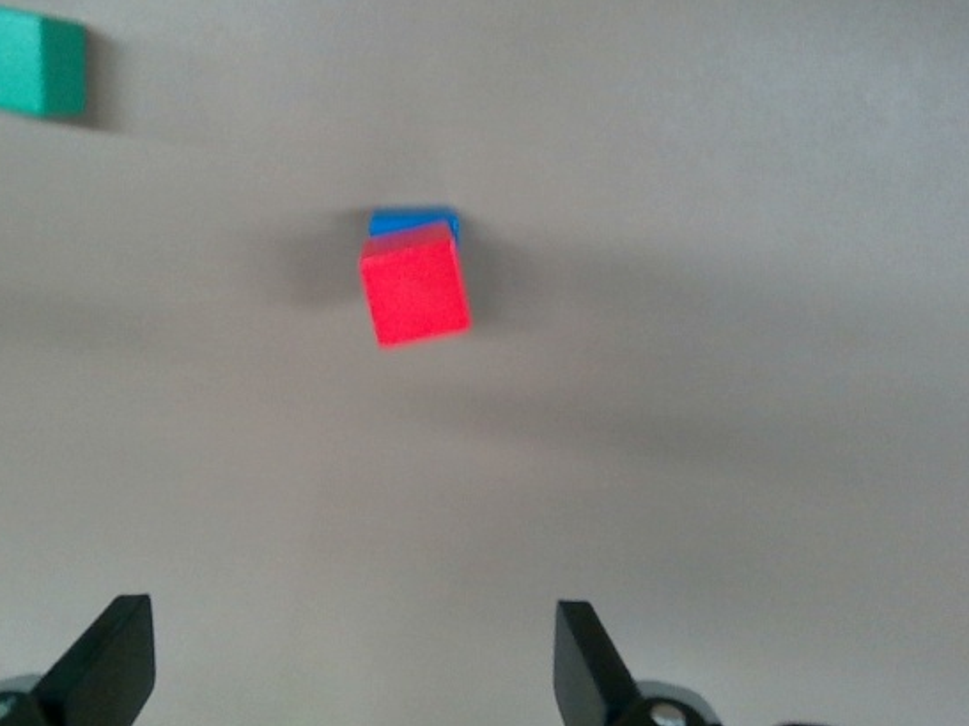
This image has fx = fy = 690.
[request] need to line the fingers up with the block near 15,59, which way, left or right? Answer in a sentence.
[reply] Horizontally, the block near 15,59 is offset from the gripper to the left.
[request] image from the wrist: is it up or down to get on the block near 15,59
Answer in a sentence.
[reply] Aiming the end effector at the block near 15,59 requires, in the camera image, a move up.
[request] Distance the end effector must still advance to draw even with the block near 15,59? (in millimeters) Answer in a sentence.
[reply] Only counting the approach direction, the block near 15,59 is forward of the fingertip plane by 209 mm.
